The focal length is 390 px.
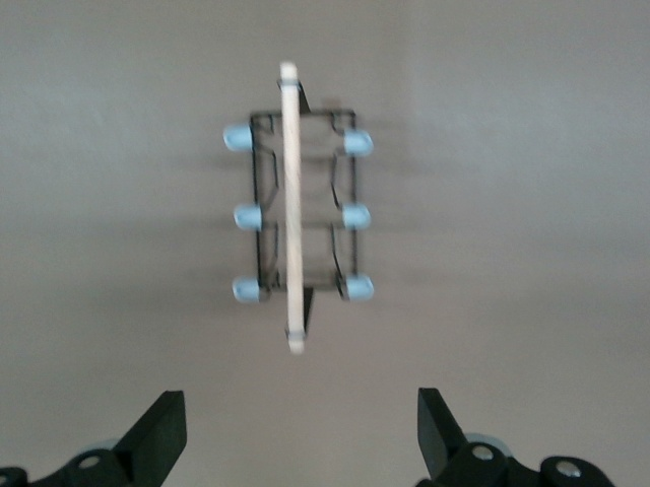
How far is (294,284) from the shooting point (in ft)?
1.174

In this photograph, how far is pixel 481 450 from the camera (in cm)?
10.3

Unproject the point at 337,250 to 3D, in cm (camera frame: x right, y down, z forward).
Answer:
(1.3, 0.3, 52.4)

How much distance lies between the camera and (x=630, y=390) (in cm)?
55.3

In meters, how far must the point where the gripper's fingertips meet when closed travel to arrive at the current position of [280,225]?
0.369

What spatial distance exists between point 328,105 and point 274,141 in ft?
0.267

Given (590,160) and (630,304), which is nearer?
(590,160)

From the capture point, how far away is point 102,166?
508 mm

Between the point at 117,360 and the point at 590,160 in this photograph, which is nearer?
the point at 590,160

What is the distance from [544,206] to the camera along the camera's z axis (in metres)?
0.510

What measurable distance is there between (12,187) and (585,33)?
0.750 meters

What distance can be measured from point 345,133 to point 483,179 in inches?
7.36

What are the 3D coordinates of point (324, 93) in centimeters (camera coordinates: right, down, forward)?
(-0.5, -19.2, 48.9)

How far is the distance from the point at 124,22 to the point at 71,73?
9.2 centimetres

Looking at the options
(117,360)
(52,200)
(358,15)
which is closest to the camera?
(358,15)

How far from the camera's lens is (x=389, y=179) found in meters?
0.506

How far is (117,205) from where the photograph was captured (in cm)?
51.7

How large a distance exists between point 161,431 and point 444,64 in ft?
1.622

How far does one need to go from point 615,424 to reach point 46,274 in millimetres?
831

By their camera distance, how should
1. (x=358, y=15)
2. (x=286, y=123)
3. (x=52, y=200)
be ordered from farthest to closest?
(x=52, y=200), (x=358, y=15), (x=286, y=123)

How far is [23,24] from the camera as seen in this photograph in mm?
479

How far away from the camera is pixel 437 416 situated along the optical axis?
0.410 feet

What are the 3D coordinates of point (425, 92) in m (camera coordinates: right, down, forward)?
(0.120, -0.193, 0.487)

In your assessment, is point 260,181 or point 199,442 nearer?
point 260,181

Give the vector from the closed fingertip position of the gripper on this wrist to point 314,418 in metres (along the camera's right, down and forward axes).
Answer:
(-0.010, 0.185, 0.404)

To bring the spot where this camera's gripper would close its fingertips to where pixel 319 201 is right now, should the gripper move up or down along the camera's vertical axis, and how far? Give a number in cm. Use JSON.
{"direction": "up", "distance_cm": 12.3}

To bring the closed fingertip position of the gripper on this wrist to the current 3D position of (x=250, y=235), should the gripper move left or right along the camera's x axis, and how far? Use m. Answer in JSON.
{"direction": "left", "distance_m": 0.093}
